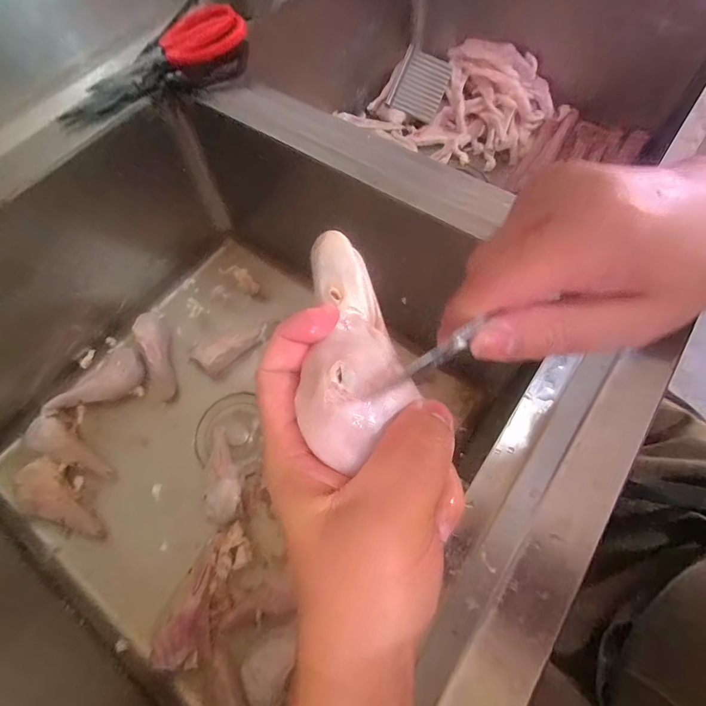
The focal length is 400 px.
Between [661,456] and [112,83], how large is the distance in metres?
0.728

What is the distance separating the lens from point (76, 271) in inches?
20.32

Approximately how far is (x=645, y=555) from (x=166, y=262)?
676 mm

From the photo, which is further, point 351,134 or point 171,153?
point 171,153

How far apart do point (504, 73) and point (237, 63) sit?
1.727 ft

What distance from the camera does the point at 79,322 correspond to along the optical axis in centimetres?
54.9

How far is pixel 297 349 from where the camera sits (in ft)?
0.558

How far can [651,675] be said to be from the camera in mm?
279

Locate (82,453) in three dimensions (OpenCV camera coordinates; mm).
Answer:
(-341, 126, 505)

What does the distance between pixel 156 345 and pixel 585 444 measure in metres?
0.523

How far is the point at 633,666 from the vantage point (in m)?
0.300

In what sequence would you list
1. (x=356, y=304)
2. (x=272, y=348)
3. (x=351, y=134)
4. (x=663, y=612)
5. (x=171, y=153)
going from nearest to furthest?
(x=272, y=348) → (x=356, y=304) → (x=663, y=612) → (x=351, y=134) → (x=171, y=153)

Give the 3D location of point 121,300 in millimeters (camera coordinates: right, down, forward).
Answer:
(-326, -75, 564)

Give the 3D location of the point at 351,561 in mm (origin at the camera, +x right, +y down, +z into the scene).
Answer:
(-1, 71, 136)

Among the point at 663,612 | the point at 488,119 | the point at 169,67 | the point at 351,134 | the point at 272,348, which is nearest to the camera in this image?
the point at 272,348

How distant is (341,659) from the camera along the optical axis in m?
0.139

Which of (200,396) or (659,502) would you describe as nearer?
(659,502)

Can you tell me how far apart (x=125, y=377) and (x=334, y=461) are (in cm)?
48.6

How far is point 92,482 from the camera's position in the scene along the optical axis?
0.494 meters

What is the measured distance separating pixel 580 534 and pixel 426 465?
0.167 meters

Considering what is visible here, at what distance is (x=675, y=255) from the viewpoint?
0.460 ft

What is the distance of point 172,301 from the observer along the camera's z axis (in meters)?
0.598
